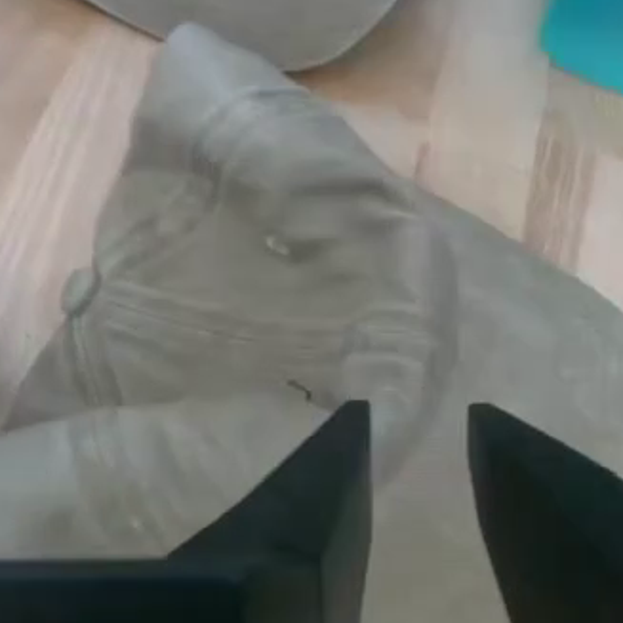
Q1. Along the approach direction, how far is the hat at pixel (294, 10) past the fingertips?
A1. Approximately 160 millimetres.

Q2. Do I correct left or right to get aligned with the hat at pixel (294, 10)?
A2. That's left.

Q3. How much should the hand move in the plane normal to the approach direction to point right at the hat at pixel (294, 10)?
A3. Go 34 millimetres left and 83 millimetres up.

